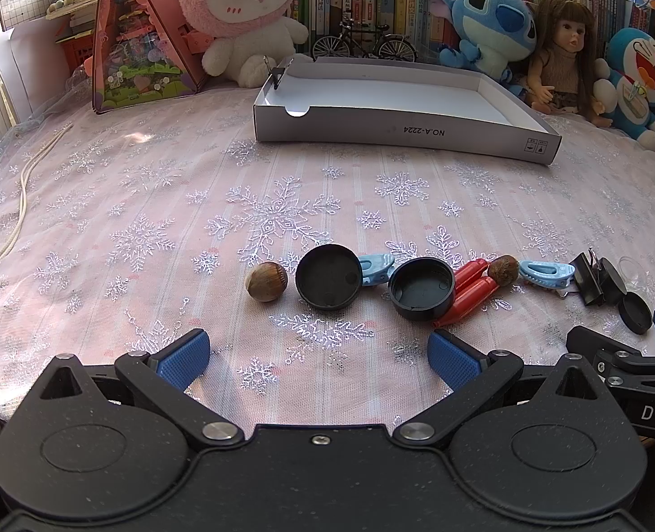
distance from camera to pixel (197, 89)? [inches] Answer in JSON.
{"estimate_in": 16}
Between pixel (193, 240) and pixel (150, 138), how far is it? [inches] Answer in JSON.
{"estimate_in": 7}
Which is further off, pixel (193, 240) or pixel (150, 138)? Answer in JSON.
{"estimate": "pixel (150, 138)"}
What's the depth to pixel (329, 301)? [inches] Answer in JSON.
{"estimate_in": 6}
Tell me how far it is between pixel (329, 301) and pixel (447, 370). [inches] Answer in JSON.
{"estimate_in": 3}
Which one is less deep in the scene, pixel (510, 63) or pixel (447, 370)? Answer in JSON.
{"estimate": "pixel (447, 370)"}
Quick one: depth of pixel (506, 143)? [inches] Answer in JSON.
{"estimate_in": 11}
